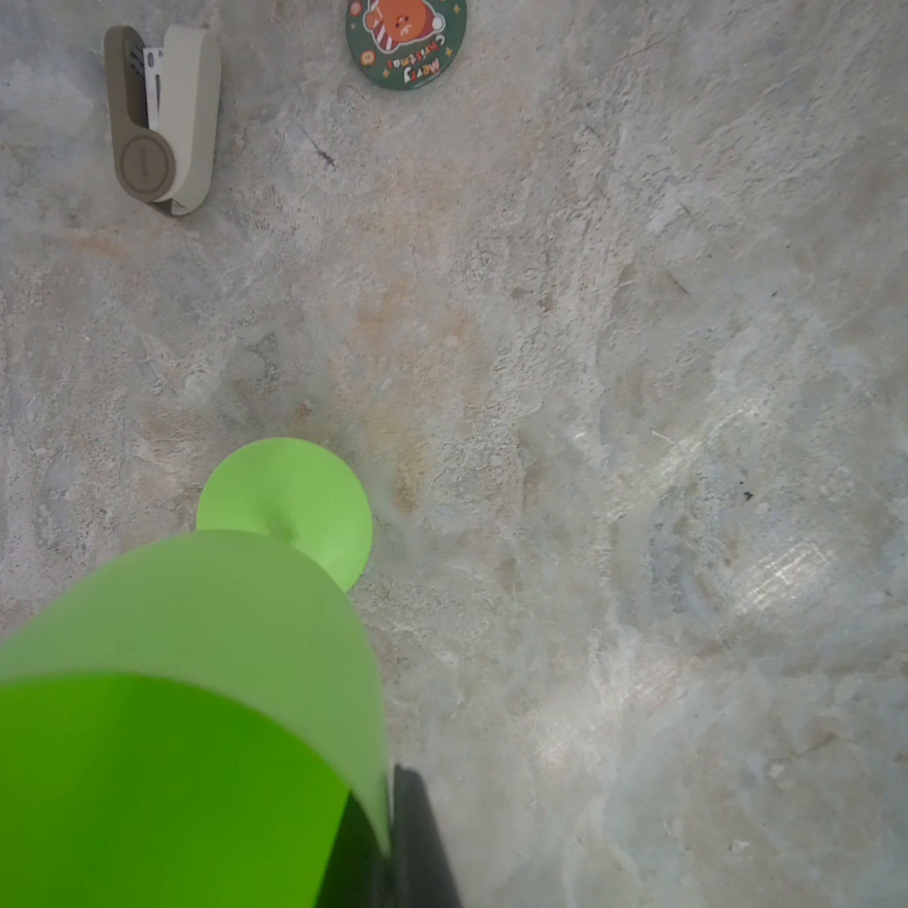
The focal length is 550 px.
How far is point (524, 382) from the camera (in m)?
0.249
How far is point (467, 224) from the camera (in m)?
0.241
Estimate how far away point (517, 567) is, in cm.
26.4
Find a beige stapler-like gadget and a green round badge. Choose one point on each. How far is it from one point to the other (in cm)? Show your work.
Beige stapler-like gadget: pixel (164, 83), depth ≈ 22.3 cm
Green round badge: pixel (404, 35), depth ≈ 22.4 cm
Gap across the image ≈ 10.0 cm
Depth gap = 22.4 − 22.3 = 0.1 cm
Total distance = √(gap across the image² + depth gap²) = √(10.0² + 0.1²) = 10.0 cm
